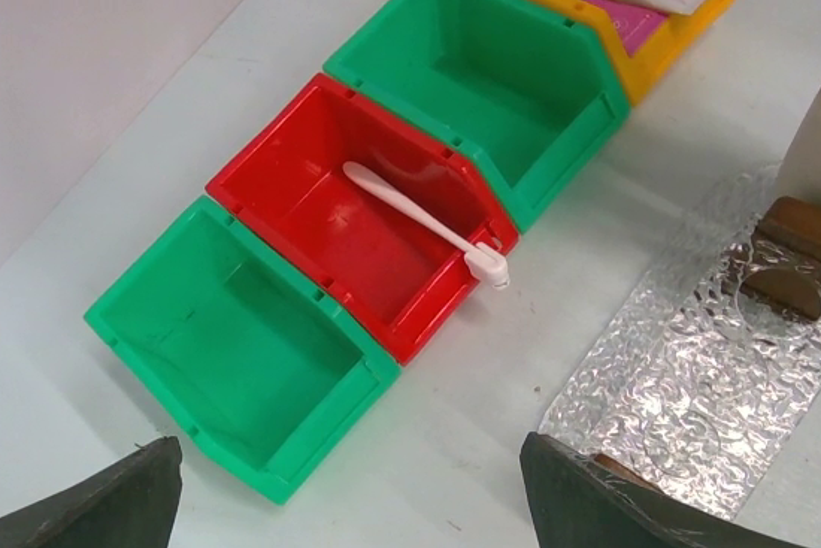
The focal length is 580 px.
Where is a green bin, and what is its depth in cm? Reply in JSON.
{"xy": [264, 371], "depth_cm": 44.1}
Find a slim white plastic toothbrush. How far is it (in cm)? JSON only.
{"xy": [487, 266], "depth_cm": 36.1}
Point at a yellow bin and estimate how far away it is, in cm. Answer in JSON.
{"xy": [644, 69], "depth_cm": 39.5}
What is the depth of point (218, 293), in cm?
47.0
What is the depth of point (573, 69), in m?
0.400
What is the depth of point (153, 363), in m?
0.394
